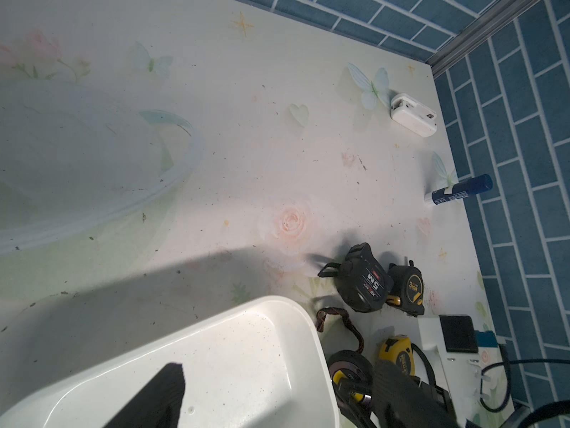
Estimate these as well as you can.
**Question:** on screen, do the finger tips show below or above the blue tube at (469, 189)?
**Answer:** below

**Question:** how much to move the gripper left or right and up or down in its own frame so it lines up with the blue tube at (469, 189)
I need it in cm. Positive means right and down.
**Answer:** [31.4, 3.4]

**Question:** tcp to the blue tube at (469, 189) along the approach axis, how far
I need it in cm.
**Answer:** 31.3

